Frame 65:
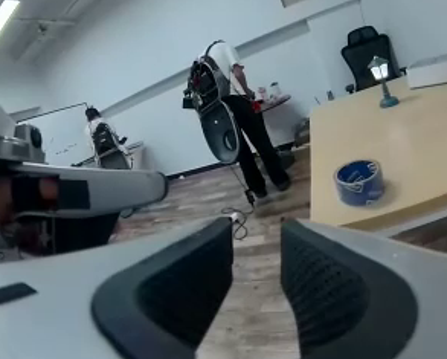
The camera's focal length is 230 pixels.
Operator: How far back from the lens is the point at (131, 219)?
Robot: 2.92 m
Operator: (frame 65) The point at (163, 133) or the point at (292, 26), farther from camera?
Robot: the point at (163, 133)
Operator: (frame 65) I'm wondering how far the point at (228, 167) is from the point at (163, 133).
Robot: 1.08 m
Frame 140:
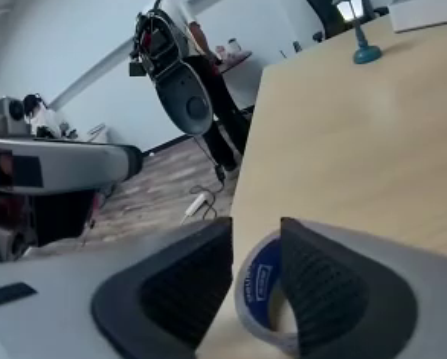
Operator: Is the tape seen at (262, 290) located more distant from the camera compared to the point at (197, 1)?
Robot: nope
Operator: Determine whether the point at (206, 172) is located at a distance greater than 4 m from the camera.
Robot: nope
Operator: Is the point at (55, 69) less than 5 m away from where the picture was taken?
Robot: yep
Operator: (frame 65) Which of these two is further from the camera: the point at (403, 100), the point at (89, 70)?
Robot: the point at (89, 70)
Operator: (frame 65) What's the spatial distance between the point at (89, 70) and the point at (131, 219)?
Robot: 2.52 m
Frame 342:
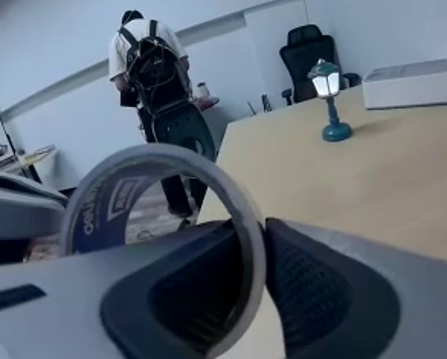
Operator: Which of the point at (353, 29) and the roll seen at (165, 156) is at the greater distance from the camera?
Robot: the point at (353, 29)
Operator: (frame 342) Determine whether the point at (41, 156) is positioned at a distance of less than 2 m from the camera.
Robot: nope
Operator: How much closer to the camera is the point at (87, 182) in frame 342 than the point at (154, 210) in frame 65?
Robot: 2.81 m
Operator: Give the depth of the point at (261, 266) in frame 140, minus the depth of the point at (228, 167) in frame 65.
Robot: -3.03 m
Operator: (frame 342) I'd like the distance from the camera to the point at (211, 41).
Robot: 2.02 m
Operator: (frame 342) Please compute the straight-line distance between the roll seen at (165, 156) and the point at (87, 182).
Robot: 0.04 m
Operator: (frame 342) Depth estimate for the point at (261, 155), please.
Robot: 0.58 m
